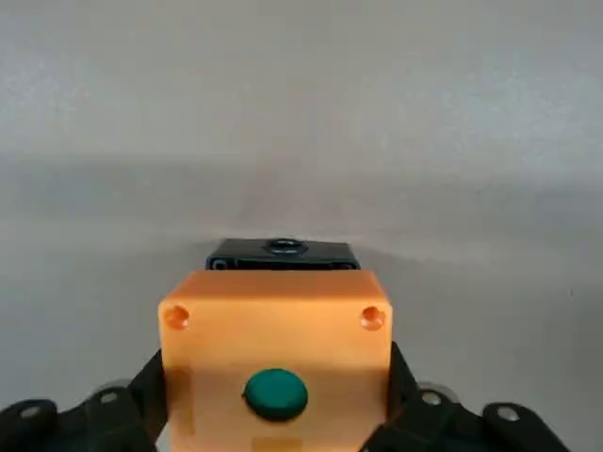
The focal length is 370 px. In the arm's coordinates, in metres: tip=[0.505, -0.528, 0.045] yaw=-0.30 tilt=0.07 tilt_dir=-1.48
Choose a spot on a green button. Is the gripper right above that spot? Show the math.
Green button: pixel (277, 394)
Going straight down, the gripper lands at: (283, 349)
Error right in the picture ≈ 0.000 m
Error up in the picture ≈ 0.004 m
Picture right, in the arm's axes = (cos(yaw), sin(yaw)) = (cos(-0.30), sin(-0.30)) = (0.955, -0.296)
Picture up, in the arm's axes = (-sin(yaw), cos(yaw)) = (0.296, 0.955)
Move = error right * picture right + error up * picture up = 0.000 * (0.955, -0.296) + 0.004 * (0.296, 0.955) = (0.001, 0.004) m
New position = tip + move = (0.505, -0.528) + (0.001, 0.004) = (0.506, -0.524) m
Distance to move = sqrt(0.001^2 + 0.004^2) = 0.004 m
Lined up (within 0.02 m)? 0.004 < 0.02, so yes
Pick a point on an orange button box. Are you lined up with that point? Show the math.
Orange button box: pixel (273, 330)
Going straight down, the gripper lands at: (283, 349)
Error right in the picture ≈ -0.001 m
Error up in the picture ≈ 0.027 m
Picture right, in the arm's axes = (cos(yaw), sin(yaw)) = (cos(-0.30), sin(-0.30)) = (0.955, -0.296)
Picture up, in the arm's axes = (-sin(yaw), cos(yaw)) = (0.296, 0.955)
Move = error right * picture right + error up * picture up = -0.001 * (0.955, -0.296) + 0.027 * (0.296, 0.955) = (0.007, 0.026) m
New position = tip + move = (0.505, -0.528) + (0.007, 0.026) = (0.512, -0.502) m
Distance to move = sqrt(0.007^2 + 0.026^2) = 0.027 m
Lined up (within 0.02 m)? 0.027 >= 0.02, so no
